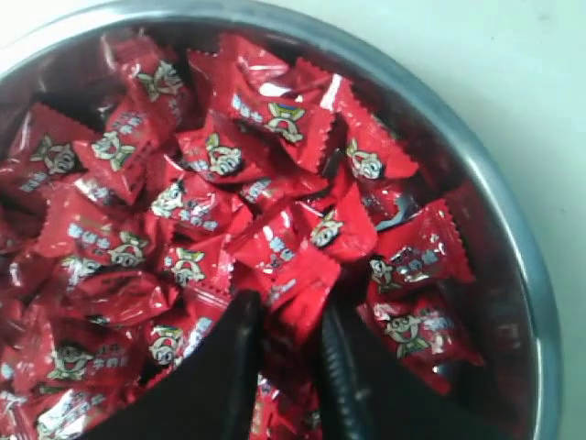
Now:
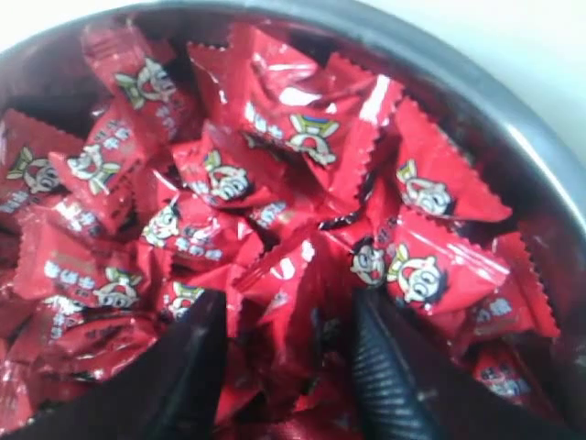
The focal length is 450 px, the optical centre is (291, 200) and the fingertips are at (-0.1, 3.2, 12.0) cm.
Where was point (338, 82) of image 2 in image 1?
[303, 78]
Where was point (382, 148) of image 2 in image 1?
[337, 129]
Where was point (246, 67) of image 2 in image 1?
[233, 67]
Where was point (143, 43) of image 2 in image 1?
[156, 48]
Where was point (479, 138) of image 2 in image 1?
[406, 122]
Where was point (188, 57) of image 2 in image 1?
[187, 60]
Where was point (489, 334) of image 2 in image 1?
[421, 280]
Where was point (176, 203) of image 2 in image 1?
[181, 181]
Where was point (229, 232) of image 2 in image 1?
[224, 205]
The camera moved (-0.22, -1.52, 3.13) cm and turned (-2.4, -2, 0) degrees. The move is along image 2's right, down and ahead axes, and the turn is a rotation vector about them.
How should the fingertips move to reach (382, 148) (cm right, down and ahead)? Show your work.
Same point in image 1: (337, 129)
Lens distortion: small
With the camera's turn undone = (337, 129) rotated by (2.4, 2, 0) degrees = (353, 109)
Shift in y = 109 - 148 = -39 px
Pixels from centre = 109 - 200 = -91 px
Depth = (focal length * move down - pixels from centre * move ahead) / shift = (450 * (-1.52) - (-91) * 3.13) / (-39) = (-684 - (-284.83)) / (-39) = -399.17 / (-39) = 10.2 cm
Right of the camera = (x - centre x) * depth / focal length = (382 - 291) * 10.2 / 450 = 2.1 cm
Down from the camera = (y - centre y) * depth / focal length = (148 - 200) * 10.2 / 450 = -1.2 cm
From the fingertips = (right, down, depth) - fingertips = (2.1, -1.2, 10.2) - (-0.1, 3.2, 12.0) = (2.2, -4.4, -1.8) cm
If I closed now, would that point be between the fingertips? no
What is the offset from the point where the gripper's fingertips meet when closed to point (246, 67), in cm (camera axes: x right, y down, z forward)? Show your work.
Same point in image 1: (233, 67)
Lens distortion: small
With the camera's turn undone = (233, 67) rotated by (2.4, 2, 0) degrees = (248, 47)
Shift in y = 47 - 67 = -20 px
Pixels from centre = 47 - 200 = -153 px
Depth = (focal length * move down - pixels from centre * move ahead) / shift = (450 * (-1.52) - (-153) * 3.13) / (-20) = (-684 - (-478.89)) / (-20) = -205.11 / (-20) = 10.3 cm
Right of the camera = (x - centre x) * depth / focal length = (246 - 291) * 10.3 / 450 = -1.0 cm
Down from the camera = (y - centre y) * depth / focal length = (67 - 200) * 10.3 / 450 = -3.0 cm
From the fingertips = (right, down, depth) - fingertips = (-1.0, -3.0, 10.3) - (-0.1, 3.2, 12.0) = (-0.9, -6.2, -1.7) cm
If I closed now, would that point be between the fingertips? no
